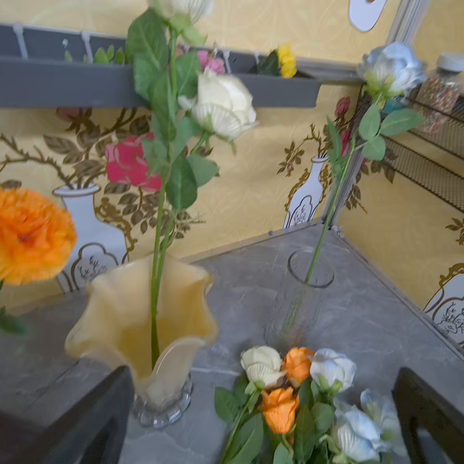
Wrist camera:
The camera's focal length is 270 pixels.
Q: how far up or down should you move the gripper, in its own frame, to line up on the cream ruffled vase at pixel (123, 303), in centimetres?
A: down: 12.7 cm
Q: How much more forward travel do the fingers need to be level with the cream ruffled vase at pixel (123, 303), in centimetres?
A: 18.4 cm
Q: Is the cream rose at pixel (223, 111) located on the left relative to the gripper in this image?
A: yes
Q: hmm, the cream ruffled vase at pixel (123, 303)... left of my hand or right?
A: left
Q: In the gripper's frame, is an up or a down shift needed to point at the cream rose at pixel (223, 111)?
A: up
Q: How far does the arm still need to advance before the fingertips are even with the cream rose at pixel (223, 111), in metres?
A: 0.225 m
